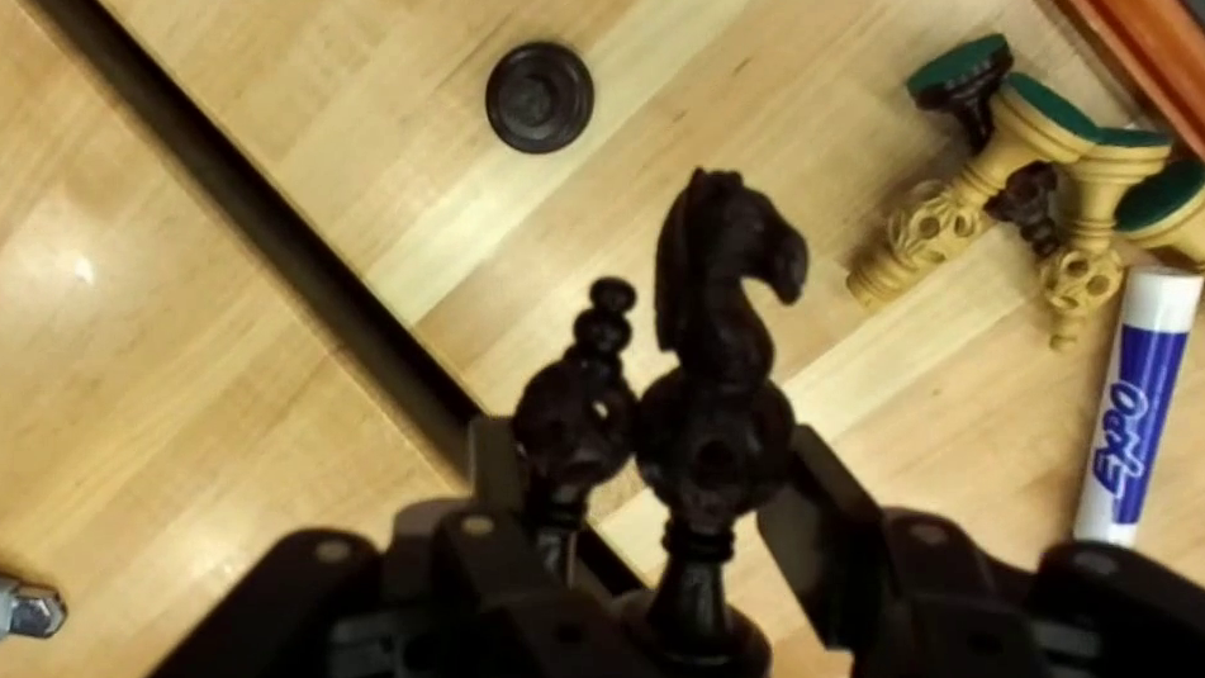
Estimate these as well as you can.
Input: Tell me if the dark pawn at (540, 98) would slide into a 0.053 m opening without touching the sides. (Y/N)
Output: Y
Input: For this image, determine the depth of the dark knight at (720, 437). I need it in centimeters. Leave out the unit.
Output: 14.1
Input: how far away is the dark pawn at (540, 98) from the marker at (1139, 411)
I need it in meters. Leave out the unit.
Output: 0.213
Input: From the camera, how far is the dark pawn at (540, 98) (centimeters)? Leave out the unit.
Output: 30.8
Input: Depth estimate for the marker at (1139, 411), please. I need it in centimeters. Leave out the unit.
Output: 28.9
